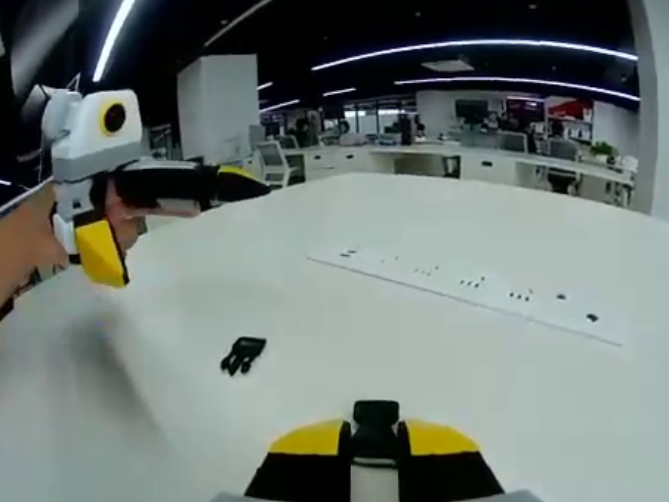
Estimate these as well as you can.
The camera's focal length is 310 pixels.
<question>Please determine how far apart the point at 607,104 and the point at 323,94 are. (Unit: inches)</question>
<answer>209.8 in</answer>
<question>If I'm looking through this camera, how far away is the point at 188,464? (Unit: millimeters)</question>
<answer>112 mm</answer>
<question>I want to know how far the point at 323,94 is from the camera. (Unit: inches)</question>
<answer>215.4 in</answer>
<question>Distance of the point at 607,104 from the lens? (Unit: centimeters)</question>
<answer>346.9 cm</answer>
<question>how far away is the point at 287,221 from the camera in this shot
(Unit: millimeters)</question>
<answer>489 mm</answer>
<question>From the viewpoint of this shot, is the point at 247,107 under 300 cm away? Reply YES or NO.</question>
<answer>NO</answer>
